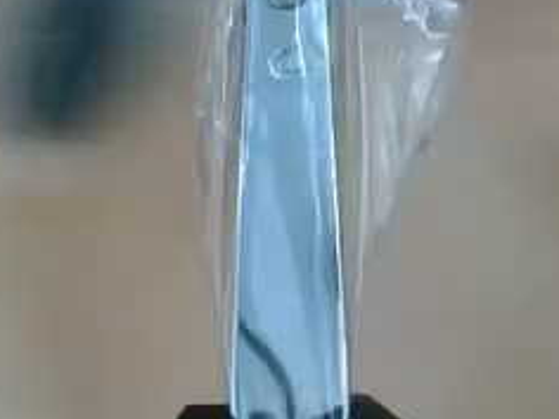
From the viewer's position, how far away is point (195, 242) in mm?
238

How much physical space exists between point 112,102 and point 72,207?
0.126 feet

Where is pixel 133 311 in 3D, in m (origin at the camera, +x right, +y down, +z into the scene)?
(-0.047, 0.033, 0.243)

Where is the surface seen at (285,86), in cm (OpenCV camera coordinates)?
(0.1, -1.8, 11.5)

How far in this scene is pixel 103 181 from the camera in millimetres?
260

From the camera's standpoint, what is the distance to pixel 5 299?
26.7 centimetres

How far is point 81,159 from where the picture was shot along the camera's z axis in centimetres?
26.7

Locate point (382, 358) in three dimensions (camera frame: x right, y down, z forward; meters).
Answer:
(0.027, 0.040, 0.204)

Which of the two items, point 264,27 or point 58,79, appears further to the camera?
point 58,79

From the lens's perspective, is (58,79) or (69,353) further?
(58,79)

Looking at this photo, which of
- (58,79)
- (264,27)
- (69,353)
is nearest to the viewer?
(264,27)

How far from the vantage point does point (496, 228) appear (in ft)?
0.656

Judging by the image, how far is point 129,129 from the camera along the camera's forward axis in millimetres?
260

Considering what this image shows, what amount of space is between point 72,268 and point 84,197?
2.5cm

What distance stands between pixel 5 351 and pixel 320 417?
19.7 centimetres

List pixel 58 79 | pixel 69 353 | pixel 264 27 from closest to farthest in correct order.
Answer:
pixel 264 27 → pixel 69 353 → pixel 58 79

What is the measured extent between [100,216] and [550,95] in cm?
14.3

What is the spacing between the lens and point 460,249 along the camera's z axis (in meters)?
0.203

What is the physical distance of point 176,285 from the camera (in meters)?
0.238

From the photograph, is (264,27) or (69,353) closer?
(264,27)

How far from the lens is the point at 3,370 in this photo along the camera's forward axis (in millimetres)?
260

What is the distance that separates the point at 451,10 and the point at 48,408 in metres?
0.175

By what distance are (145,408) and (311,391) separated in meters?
0.148
